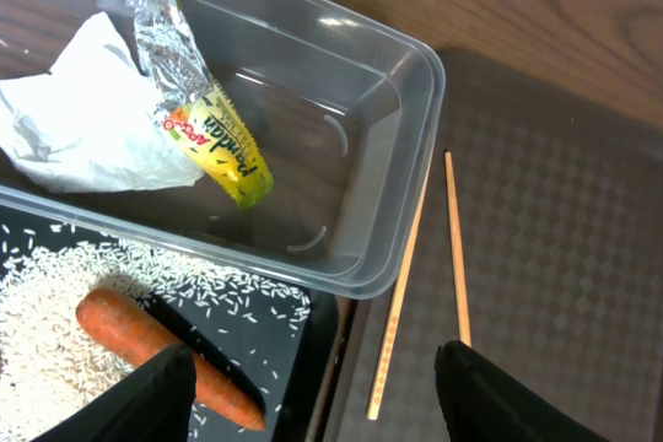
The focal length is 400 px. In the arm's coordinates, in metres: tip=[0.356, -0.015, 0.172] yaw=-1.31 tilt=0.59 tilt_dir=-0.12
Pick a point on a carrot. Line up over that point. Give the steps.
Carrot: pixel (122, 327)
Spot straight below the gripper: (252, 293)
Offset right in the picture ≈ -0.074 m
Offset up in the picture ≈ -0.015 m
Picture right, in the arm's axes = (cos(yaw), sin(yaw)) = (cos(-1.31), sin(-1.31)) = (0.258, -0.966)
Picture up, in the arm's axes = (-sin(yaw), cos(yaw)) = (0.966, 0.258)
Move = offset right × picture right + offset up × picture up = -0.074 × (0.258, -0.966) + (-0.015) × (0.966, 0.258) = (-0.034, 0.068) m
New position = tip + move = (0.356, -0.015) + (-0.034, 0.068) = (0.322, 0.053) m
Length of the move = √((-0.034)² + 0.068²) = 0.076 m
Lined up already (within 0.02 m)? 0.076 ≥ 0.02, so no
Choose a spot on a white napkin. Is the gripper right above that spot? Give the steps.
White napkin: pixel (66, 118)
Spot straight below the gripper: (252, 293)
Offset right in the picture ≈ -0.114 m
Offset up in the picture ≈ 0.106 m
Picture right, in the arm's axes = (cos(yaw), sin(yaw)) = (cos(-1.31), sin(-1.31)) = (0.258, -0.966)
Picture up, in the arm's axes = (-sin(yaw), cos(yaw)) = (0.966, 0.258)
Move = offset right × picture right + offset up × picture up = -0.114 × (0.258, -0.966) + 0.106 × (0.966, 0.258) = (0.073, 0.137) m
New position = tip + move = (0.356, -0.015) + (0.073, 0.137) = (0.429, 0.122) m
Length of the move = √(0.073² + 0.137²) = 0.155 m
Lined up (within 0.02 m)? 0.155 ≥ 0.02, so no
